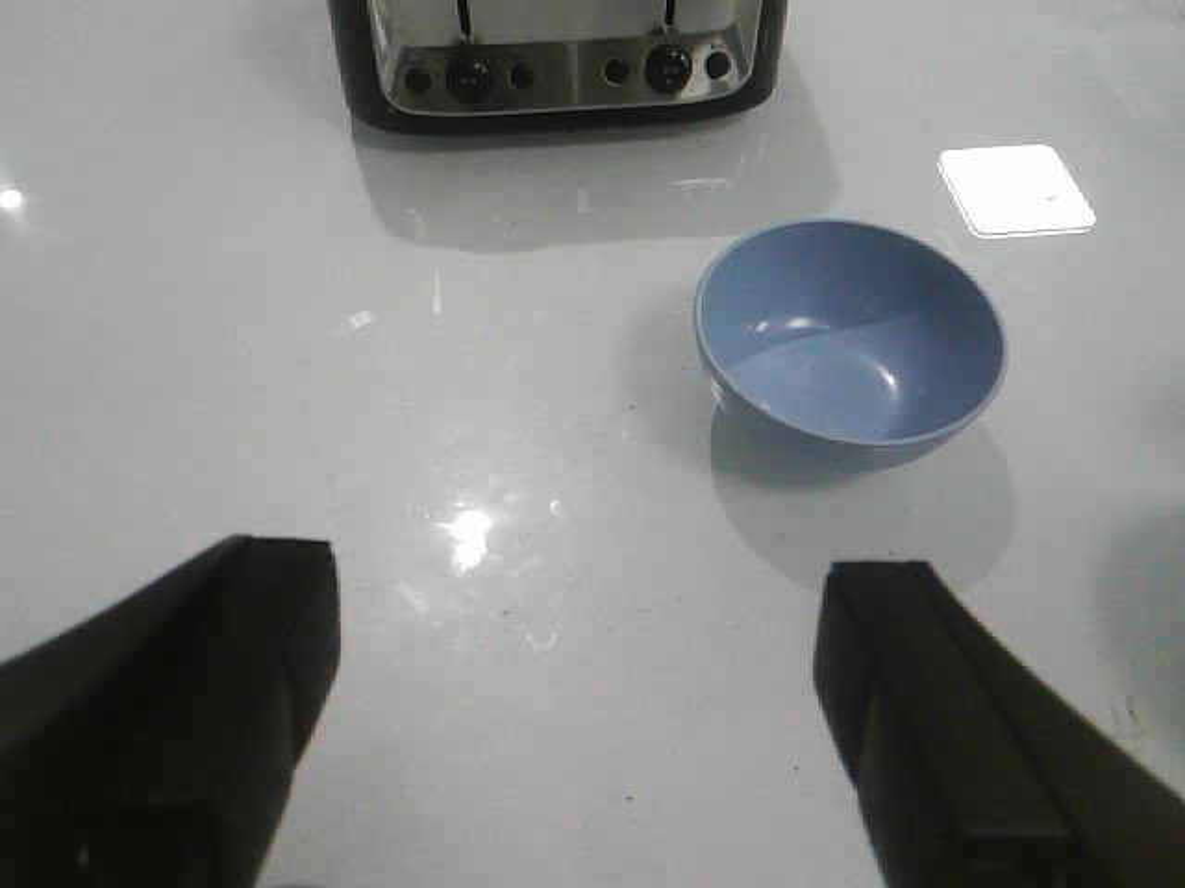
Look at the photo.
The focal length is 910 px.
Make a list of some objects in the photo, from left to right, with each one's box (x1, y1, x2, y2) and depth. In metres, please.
1. silver and black toaster: [330, 0, 787, 131]; 0.523 m
2. blue bowl: [694, 220, 1005, 470]; 0.463 m
3. white square sticker: [939, 144, 1096, 239]; 0.549 m

